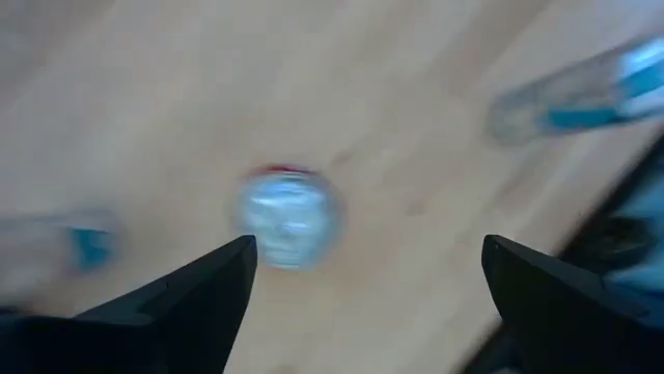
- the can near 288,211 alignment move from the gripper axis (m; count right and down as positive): [-0.054, 0.069]
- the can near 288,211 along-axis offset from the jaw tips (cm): 19.0
